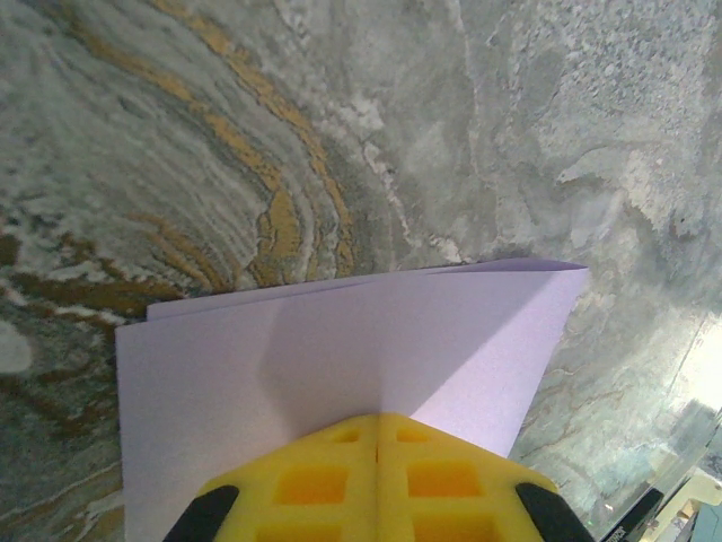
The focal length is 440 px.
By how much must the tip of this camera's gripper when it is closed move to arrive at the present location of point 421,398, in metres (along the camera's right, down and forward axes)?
(0.011, -0.007, 0.005)

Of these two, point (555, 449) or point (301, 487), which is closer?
point (301, 487)

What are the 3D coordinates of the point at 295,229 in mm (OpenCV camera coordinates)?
(-10, -6, 62)

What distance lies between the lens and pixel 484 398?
0.379ft

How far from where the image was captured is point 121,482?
0.062 meters

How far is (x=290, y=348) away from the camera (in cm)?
7.0

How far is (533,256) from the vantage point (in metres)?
0.105

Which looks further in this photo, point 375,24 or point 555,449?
point 555,449

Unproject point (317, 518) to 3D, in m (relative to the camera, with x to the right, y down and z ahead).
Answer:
(-0.006, 0.033, 0.058)

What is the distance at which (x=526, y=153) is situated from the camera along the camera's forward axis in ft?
0.287

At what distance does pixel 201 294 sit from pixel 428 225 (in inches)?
1.58

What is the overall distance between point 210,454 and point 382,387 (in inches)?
1.35

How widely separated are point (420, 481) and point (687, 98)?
0.411 feet

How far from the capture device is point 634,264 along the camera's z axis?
14.8cm

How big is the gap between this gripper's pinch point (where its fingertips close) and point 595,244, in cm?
8.2

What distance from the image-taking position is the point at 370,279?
7.5 centimetres

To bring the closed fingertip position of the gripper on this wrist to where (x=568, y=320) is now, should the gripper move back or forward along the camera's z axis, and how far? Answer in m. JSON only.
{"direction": "forward", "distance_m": 0.040}

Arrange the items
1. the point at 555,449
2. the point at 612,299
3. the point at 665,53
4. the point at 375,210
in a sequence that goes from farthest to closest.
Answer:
the point at 555,449 → the point at 612,299 → the point at 665,53 → the point at 375,210

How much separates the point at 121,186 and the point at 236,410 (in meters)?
0.038

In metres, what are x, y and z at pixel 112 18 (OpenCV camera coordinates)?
(-0.024, -0.024, 0.041)

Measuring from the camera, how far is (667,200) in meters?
0.143

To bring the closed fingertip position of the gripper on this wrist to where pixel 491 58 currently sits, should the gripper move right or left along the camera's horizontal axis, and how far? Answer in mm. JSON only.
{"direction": "right", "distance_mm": 19}

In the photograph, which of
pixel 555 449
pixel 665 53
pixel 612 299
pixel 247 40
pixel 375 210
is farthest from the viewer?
pixel 555 449

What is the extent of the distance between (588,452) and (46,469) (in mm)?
225

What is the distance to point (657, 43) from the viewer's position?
10.1 cm

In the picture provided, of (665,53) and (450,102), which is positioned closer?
(450,102)

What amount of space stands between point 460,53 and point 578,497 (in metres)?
0.254
